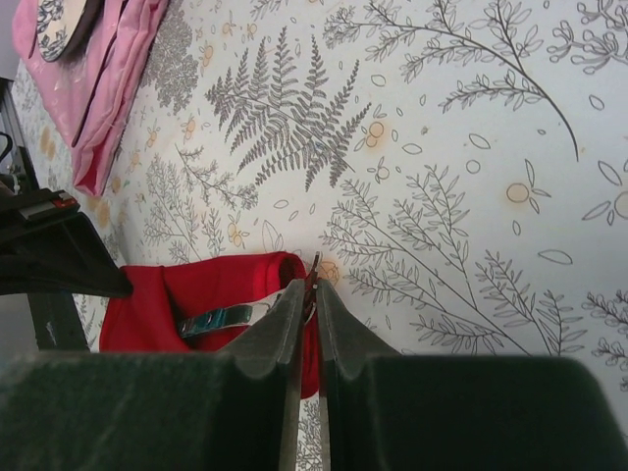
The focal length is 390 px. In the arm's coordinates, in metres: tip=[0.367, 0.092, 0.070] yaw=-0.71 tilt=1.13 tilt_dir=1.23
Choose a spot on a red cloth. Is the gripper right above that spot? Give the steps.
Red cloth: pixel (169, 294)
Spot straight below the gripper: (382, 289)
Offset right in the image ~ -0.168 m
Offset up in the image ~ -0.004 m
Image right, in the arm's axes = (cos(yaw), sin(yaw)) = (cos(-0.71), sin(-0.71)) = (0.758, -0.652)
Image up, in the arm's axes = (-sin(yaw), cos(yaw)) = (0.652, 0.758)
Move = offset right * image right + offset up * image up = -0.168 * (0.758, -0.652) + (-0.004) * (0.652, 0.758) = (-0.130, 0.107) m
Target = tip + move = (0.367, 0.092) + (-0.130, 0.107) = (0.237, 0.199) m
Length of the move = sqrt((-0.130)**2 + 0.107**2) = 0.168 m
Lined up (within 0.02 m)? 0.168 >= 0.02, so no
